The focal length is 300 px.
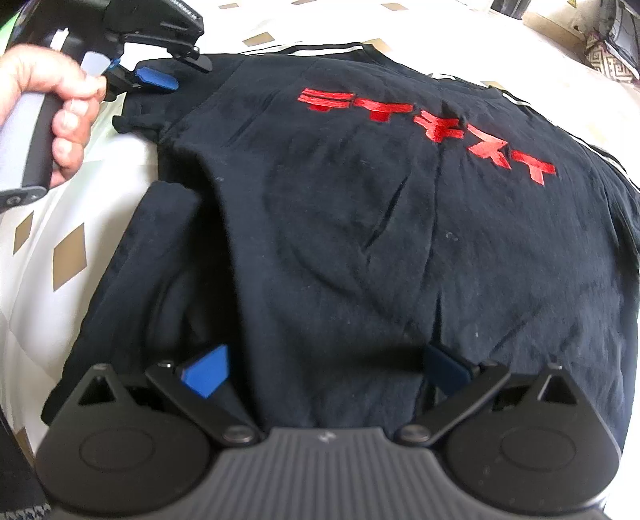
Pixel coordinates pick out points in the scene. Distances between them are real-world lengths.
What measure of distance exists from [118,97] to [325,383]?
397mm

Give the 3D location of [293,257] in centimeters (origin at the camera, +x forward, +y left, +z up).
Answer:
(16.4, 1.9, 1.1)

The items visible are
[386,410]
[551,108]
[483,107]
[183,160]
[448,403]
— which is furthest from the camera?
[551,108]

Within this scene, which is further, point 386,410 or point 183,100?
point 183,100

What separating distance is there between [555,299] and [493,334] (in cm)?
5.9

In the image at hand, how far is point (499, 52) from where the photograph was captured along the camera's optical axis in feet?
1.10

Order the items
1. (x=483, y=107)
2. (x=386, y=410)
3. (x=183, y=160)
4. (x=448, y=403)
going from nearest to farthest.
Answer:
(x=448, y=403) → (x=386, y=410) → (x=183, y=160) → (x=483, y=107)

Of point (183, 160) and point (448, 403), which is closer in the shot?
point (448, 403)

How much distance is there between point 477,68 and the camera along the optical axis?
0.30m

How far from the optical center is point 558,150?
0.632ft

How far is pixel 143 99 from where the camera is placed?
212 millimetres

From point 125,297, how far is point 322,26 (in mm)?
430

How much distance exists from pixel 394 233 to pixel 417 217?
0.02m

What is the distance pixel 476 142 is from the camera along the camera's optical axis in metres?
0.19

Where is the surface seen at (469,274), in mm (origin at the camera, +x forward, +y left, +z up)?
(160, -83, 1)

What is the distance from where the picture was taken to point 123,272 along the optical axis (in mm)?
154

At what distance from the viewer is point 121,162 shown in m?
0.20

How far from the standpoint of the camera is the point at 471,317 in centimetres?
15.2

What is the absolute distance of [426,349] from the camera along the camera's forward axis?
0.12 metres

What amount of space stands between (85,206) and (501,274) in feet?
1.03

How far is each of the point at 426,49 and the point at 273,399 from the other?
1.438 ft

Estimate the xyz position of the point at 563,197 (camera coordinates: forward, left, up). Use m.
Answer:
(0.178, -0.191, 0.064)

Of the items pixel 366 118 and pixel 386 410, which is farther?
pixel 366 118
